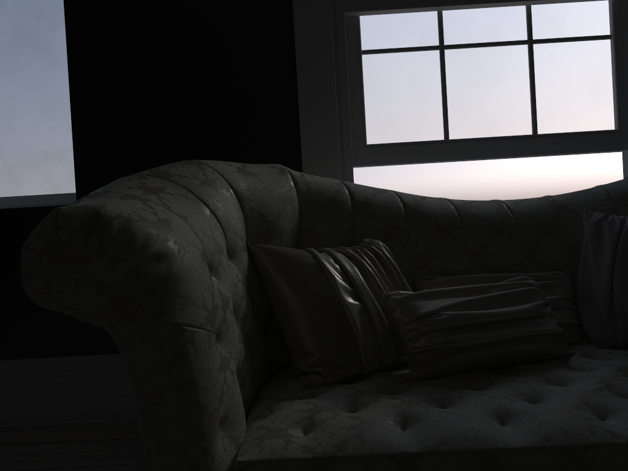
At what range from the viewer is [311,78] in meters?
2.54

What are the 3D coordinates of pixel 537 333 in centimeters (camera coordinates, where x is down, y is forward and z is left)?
(24, 151, -62)

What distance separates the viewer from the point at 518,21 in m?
2.63

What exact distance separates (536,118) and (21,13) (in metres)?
2.82

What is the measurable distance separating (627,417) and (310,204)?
3.80 feet

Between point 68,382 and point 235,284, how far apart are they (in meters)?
1.70

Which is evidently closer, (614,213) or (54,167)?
(614,213)

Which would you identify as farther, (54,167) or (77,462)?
(54,167)

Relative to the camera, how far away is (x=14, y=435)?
2554 mm

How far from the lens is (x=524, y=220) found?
204cm

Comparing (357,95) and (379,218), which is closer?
(379,218)

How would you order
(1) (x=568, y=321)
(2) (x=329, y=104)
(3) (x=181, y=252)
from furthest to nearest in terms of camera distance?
(2) (x=329, y=104)
(1) (x=568, y=321)
(3) (x=181, y=252)

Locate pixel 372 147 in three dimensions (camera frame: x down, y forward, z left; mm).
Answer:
(-477, 2624, -283)

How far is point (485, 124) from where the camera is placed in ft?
8.67

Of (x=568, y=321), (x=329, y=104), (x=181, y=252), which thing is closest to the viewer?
(x=181, y=252)

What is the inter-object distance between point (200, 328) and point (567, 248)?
146 cm

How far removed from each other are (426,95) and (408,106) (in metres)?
0.10

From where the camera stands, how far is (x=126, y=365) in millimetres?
1050

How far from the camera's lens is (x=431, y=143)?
8.60 ft

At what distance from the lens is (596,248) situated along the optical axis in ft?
6.00

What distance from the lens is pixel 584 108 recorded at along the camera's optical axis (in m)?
2.63

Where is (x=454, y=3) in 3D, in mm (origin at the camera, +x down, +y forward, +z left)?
(-1139, 2555, -661)

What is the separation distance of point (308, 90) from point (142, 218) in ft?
5.31
